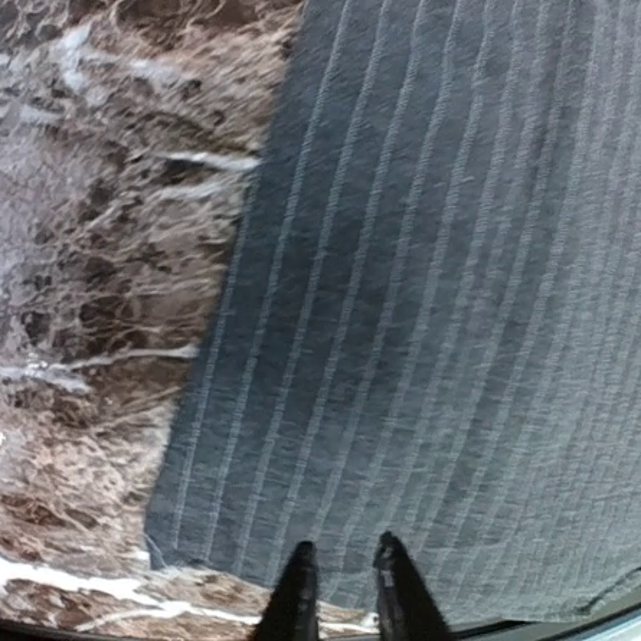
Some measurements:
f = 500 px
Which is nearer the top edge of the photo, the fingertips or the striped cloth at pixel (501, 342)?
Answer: the striped cloth at pixel (501, 342)
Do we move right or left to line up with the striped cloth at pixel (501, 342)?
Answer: right
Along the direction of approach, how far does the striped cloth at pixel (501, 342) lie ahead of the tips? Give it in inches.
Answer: 3.3
